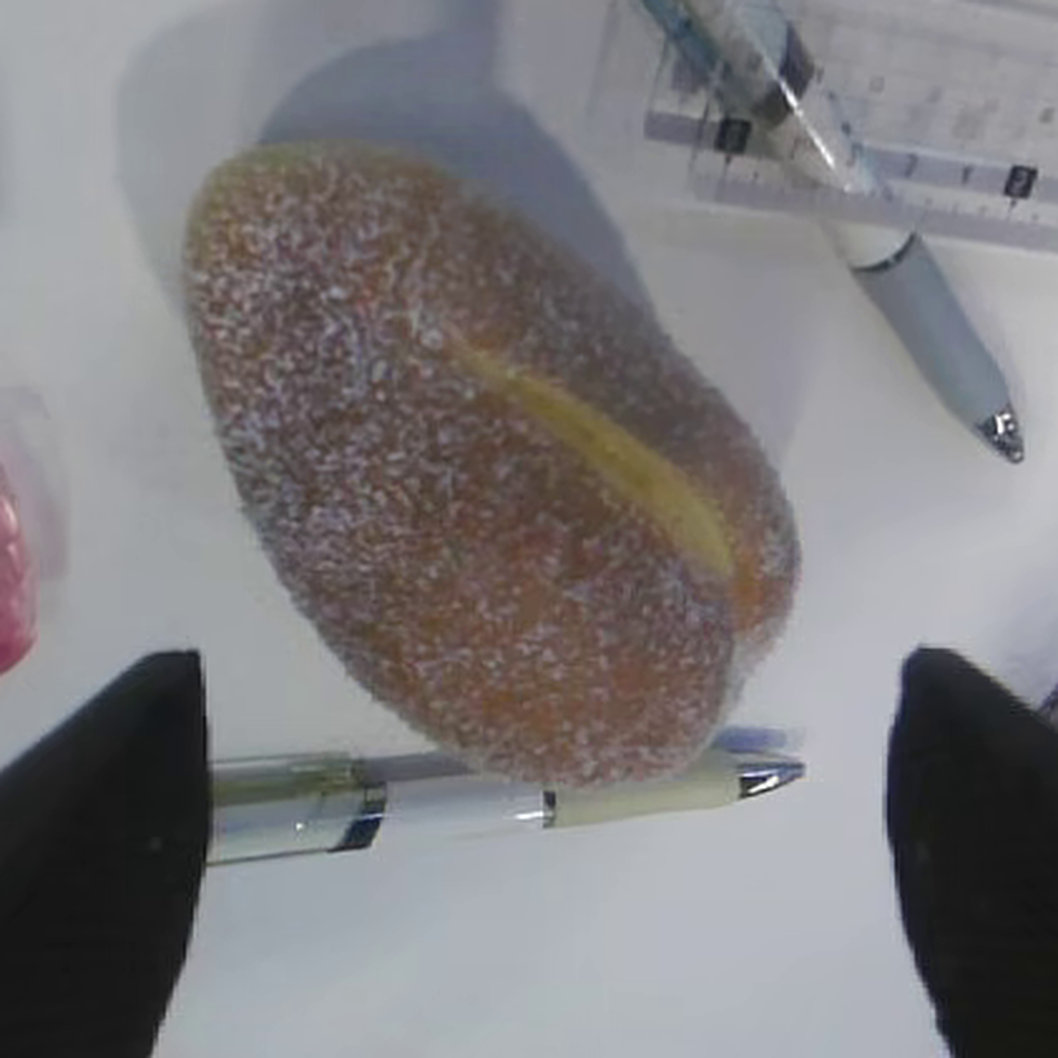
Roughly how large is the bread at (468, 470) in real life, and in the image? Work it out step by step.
Physical span ≈ 9.3 cm
Opposite edges: (186, 247), (738, 684)
Apparent span = sqrt((738 - 186)^2 + (684 - 247)^2) = 704 px
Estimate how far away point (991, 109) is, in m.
0.195
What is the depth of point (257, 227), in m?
0.147
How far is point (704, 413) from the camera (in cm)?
15.2
